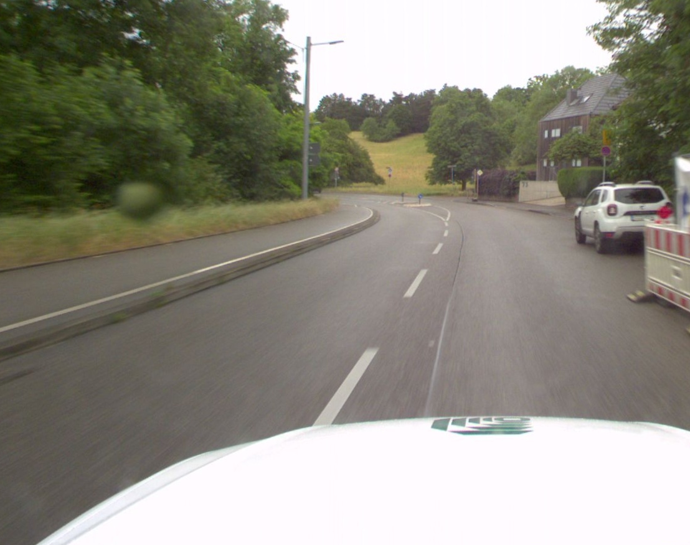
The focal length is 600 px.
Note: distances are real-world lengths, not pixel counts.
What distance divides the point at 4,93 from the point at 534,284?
39.2 feet

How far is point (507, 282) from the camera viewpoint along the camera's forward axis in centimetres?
960

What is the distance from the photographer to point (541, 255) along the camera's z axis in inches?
521

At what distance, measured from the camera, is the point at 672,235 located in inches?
260

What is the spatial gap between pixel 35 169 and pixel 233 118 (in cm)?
1344

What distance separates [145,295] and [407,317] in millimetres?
3881

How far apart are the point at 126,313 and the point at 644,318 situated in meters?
6.41

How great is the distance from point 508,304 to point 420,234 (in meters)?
13.3

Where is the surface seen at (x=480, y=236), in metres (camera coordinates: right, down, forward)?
(4.48, -1.13, 19.18)

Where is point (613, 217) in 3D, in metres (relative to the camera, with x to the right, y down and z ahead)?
(6.10, -1.18, 12.75)

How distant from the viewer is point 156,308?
8847mm

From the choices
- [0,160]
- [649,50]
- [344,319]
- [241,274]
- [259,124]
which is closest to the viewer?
[344,319]

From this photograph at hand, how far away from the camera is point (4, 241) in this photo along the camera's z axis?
11.6 m

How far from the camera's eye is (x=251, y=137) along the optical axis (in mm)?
27977

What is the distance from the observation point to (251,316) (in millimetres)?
7950

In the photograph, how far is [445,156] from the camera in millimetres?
75424

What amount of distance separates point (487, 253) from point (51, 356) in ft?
31.8

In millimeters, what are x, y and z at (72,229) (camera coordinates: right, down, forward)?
(-5036, -908, 13048)

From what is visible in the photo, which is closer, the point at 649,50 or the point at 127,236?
the point at 127,236

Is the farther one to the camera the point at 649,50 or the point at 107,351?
the point at 649,50

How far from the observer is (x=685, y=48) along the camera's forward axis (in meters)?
11.4

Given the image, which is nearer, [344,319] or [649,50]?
[344,319]

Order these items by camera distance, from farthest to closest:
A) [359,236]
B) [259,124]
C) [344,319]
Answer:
1. [259,124]
2. [359,236]
3. [344,319]
